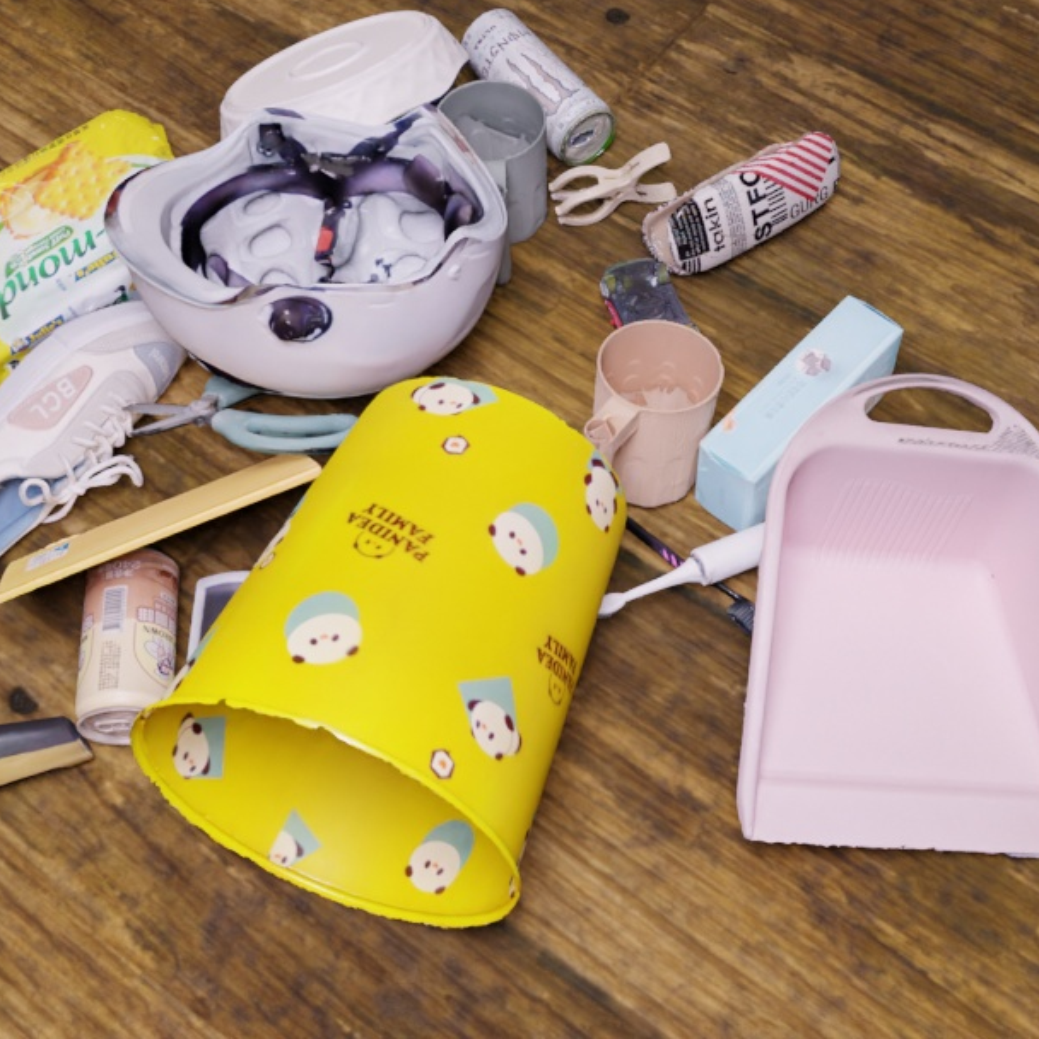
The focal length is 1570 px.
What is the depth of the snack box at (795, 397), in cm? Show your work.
Opposite edges: (880, 313), (705, 510)
Actual size across the line of sight ~ 18.4 cm
Size in the image = sqrt((880 - 705)**2 + (510 - 313)**2) = 264 px
Distance from the camera = focal length * actual size / size in the image = 1570 * 18.4 / 264 = 109.4 cm
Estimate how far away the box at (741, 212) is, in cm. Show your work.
Opposite edges: (651, 254), (839, 154)
Actual size across the line of sight ~ 16.5 cm
Size in the image = sqrt((839 - 651)**2 + (254 - 154)**2) = 213 px
Distance from the camera = focal length * actual size / size in the image = 1570 * 16.5 / 213 = 121.6 cm
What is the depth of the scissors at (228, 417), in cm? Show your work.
Opposite edges: (138, 407), (346, 437)
Actual size across the line of sight ~ 14.6 cm
Size in the image = sqrt((346 - 138)**2 + (437 - 407)**2) = 210 px
Distance from the camera = focal length * actual size / size in the image = 1570 * 14.6 / 210 = 109.2 cm
